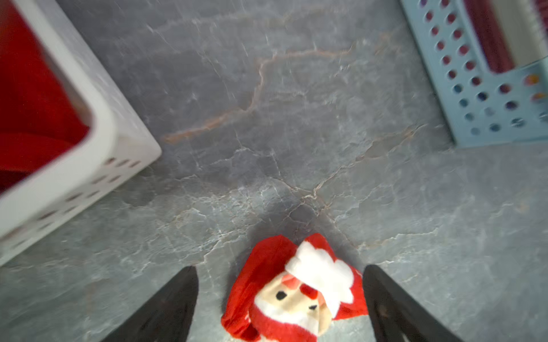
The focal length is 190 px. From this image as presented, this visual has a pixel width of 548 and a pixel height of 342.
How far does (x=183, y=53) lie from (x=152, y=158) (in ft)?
0.283

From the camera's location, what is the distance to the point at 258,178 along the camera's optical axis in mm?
167

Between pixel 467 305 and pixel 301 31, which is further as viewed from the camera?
pixel 467 305

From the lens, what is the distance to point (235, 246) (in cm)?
16.0

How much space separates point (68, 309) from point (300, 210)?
0.181m

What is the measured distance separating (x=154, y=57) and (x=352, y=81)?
0.178 meters

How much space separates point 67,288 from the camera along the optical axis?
0.135m

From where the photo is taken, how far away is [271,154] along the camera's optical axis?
0.171 metres

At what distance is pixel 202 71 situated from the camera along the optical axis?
0.163 m

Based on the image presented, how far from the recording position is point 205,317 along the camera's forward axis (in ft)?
0.499

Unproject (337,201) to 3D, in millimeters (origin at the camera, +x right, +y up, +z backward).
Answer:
(58, -29, -182)

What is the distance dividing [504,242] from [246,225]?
0.986 feet

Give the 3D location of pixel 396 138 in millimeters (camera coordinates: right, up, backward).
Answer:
(125, 29, -201)

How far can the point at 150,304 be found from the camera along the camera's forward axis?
0.071 metres

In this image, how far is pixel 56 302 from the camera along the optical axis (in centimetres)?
13.3

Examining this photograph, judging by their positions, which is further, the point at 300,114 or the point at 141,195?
the point at 300,114

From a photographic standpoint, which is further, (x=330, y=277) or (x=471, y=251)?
(x=471, y=251)
